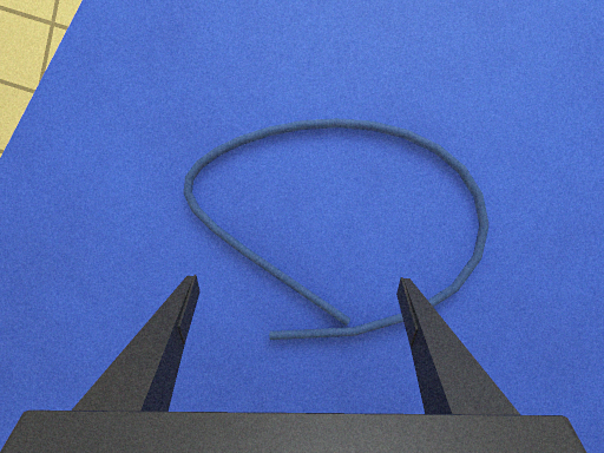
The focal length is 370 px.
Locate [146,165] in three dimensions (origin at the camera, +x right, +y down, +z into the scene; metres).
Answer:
(-0.078, -0.031, 0.189)

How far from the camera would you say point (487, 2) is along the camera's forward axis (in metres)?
0.171

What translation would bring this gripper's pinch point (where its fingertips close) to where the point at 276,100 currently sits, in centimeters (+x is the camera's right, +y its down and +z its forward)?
(-1.1, -8.4, 3.1)

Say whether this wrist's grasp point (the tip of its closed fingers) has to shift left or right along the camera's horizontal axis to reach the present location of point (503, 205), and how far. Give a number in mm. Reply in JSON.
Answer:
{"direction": "right", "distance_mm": 99}

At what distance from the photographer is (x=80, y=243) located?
0.195 m

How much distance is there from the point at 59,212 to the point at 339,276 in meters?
0.148

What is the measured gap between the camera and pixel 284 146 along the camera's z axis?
0.184m

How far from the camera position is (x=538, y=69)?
174 millimetres

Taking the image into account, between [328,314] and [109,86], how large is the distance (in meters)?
0.158

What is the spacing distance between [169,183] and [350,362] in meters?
0.132

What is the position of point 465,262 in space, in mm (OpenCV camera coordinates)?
(82, 18, 187)

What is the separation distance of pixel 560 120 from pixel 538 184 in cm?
3.1

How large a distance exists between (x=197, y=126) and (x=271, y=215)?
57mm

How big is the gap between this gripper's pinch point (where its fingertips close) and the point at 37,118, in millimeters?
157

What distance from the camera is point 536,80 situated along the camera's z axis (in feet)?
0.573

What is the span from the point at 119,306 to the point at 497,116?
213 millimetres

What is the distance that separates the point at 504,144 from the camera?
0.587 feet

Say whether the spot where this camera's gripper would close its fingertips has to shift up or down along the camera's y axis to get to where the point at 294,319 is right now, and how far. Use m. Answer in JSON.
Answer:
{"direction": "down", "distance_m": 0.025}

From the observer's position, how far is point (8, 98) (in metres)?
0.188

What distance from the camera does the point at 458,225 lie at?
18.5 centimetres

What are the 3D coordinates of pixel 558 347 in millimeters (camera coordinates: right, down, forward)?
(130, 61, 191)

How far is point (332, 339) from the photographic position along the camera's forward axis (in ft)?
0.642
